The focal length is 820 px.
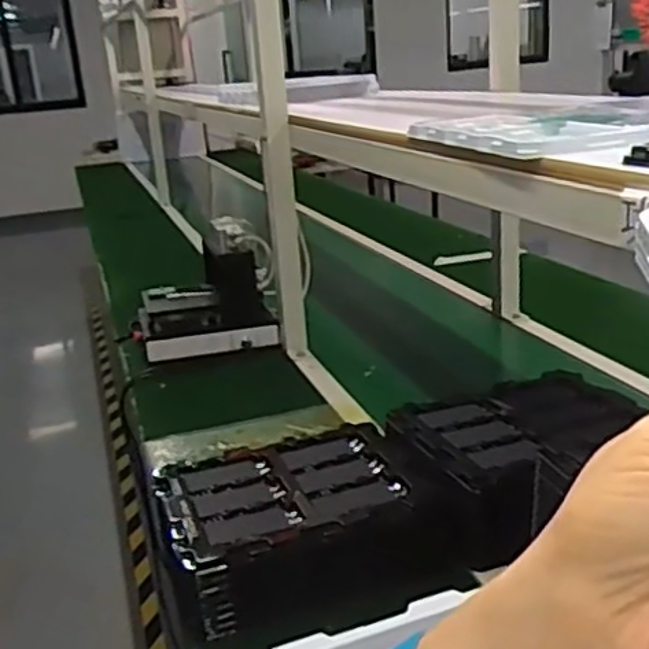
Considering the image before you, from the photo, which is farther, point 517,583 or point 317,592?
point 317,592

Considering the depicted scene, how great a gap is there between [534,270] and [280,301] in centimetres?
50.6

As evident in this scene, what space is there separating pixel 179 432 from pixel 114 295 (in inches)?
26.84

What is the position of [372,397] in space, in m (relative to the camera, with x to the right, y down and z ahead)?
(0.077, 0.116, 1.307)

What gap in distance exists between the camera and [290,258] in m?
1.47

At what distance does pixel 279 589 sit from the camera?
31.63 inches

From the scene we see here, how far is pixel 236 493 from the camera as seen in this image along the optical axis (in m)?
0.90

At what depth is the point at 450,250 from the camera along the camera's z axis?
7.179 ft

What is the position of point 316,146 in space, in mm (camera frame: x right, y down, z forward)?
(-14, -302, 1392)

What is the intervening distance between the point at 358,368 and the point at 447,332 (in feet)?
1.01

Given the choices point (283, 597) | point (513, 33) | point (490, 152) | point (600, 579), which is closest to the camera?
point (600, 579)

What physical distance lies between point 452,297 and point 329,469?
818 mm

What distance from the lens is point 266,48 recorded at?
1.33 meters

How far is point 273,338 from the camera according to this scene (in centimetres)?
154.0

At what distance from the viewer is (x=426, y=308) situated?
1.70m

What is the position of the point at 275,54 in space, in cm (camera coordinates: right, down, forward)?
(-8.1, -44.3, 135.1)

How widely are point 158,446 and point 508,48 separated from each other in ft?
3.02

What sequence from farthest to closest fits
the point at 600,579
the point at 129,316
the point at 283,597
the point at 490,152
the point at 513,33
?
the point at 129,316 → the point at 513,33 → the point at 283,597 → the point at 490,152 → the point at 600,579

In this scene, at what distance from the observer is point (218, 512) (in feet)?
2.83

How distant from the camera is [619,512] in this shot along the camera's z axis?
231 millimetres

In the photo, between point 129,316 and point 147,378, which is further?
point 129,316

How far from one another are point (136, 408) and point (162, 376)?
0.10 metres
